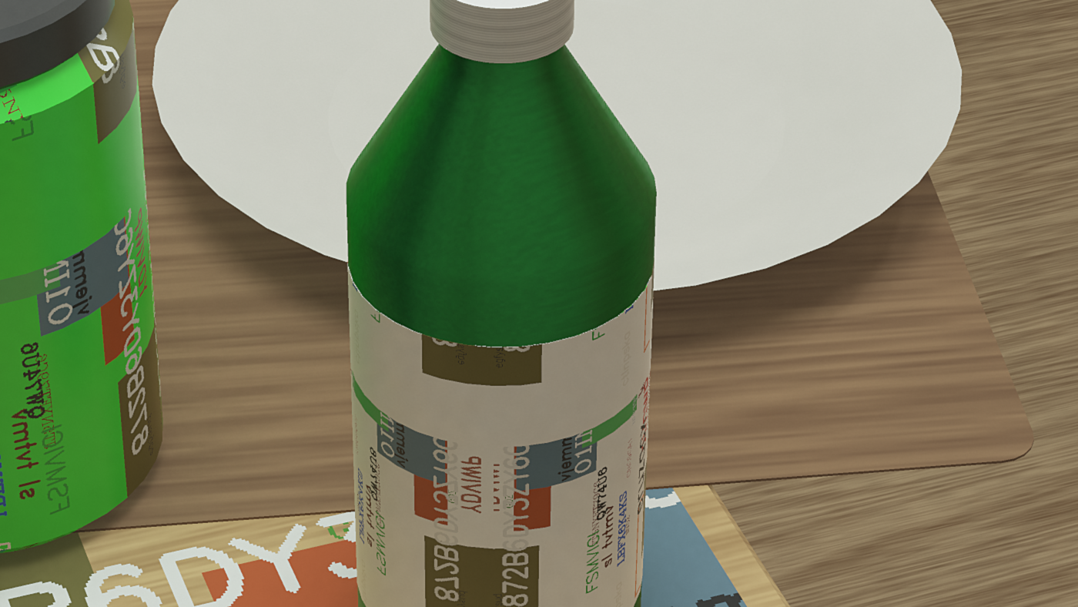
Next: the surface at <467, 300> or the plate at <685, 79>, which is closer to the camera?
The surface at <467, 300>
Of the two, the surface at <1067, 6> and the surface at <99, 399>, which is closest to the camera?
The surface at <99, 399>
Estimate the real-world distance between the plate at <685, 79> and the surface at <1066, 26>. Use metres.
1.365 metres
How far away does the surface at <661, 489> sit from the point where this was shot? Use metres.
0.816 metres
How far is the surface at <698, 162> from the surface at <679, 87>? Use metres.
0.039 metres
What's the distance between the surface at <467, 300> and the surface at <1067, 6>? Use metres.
1.681 metres
